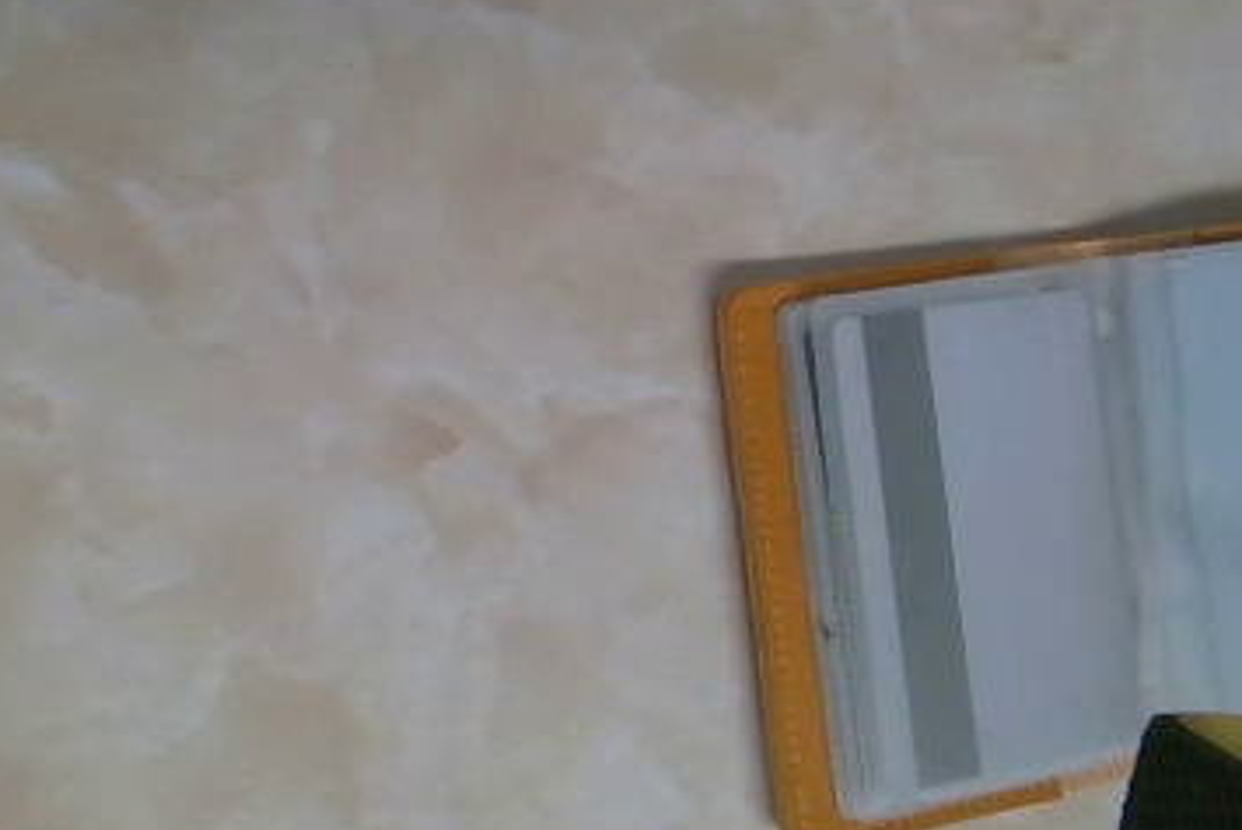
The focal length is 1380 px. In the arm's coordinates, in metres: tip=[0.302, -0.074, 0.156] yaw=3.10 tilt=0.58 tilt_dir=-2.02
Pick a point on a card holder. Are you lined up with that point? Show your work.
Card holder: at (1075, 488)
Spot straight below the gripper: (236, 531)
Offset right in the picture ≈ 0.155 m
Offset up in the picture ≈ 0.006 m
Picture right, in the arm's axes = (cos(yaw), sin(yaw)) = (cos(3.10), sin(3.10)) = (-0.999, 0.042)
Picture up, in the arm's axes = (-sin(yaw), cos(yaw)) = (-0.042, -0.999)
Move = offset right · picture right + offset up · picture up = 0.155 · (-0.999, 0.042) + 0.006 · (-0.042, -0.999) = (-0.155, 0.001) m
New position = tip + move = (0.302, -0.074) + (-0.155, 0.001) = (0.147, -0.073) m
Distance to move = √((-0.155)² + 0.001²) = 0.155 m
Lined up (within 0.02 m)? 0.155 ≥ 0.02, so no
